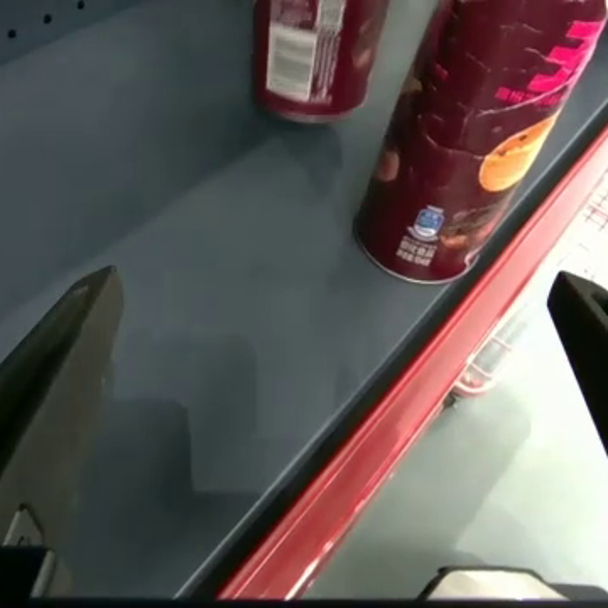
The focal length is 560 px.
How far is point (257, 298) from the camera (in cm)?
25.7
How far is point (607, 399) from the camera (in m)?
0.104
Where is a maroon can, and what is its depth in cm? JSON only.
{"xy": [316, 34], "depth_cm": 25.1}
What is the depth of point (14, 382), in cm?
8.7
